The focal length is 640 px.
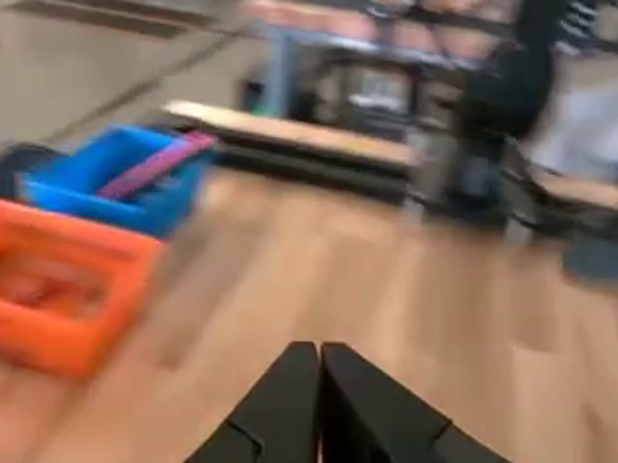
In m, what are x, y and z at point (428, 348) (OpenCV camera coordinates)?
(0.089, 0.088, 0.478)

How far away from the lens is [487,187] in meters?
0.665

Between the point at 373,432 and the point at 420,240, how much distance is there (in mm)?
563

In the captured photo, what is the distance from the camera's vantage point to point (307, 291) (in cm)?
52.4

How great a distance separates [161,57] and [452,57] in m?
2.742

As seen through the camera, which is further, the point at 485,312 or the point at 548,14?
the point at 548,14

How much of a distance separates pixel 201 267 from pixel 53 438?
0.683ft

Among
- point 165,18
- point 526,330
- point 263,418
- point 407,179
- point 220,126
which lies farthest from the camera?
point 165,18

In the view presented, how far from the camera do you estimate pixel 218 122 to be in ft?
2.636

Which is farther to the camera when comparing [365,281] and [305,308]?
[365,281]

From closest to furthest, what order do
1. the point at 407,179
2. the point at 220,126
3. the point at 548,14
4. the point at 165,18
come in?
the point at 548,14, the point at 407,179, the point at 220,126, the point at 165,18

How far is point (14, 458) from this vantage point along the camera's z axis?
0.339 metres

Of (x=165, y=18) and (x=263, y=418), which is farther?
(x=165, y=18)

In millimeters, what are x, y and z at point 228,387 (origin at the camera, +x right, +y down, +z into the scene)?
(-54, 103, 413)

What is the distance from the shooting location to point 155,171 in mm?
574

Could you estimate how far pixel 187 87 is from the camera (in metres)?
3.427

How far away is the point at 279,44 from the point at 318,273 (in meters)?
1.243

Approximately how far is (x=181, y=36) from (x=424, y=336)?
13.655ft

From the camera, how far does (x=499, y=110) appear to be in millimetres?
627

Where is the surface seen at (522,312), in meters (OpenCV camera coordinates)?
(0.176, 0.068, 0.536)

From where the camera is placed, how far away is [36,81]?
3376 millimetres

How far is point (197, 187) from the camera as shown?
61.1 centimetres

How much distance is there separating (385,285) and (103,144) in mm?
301
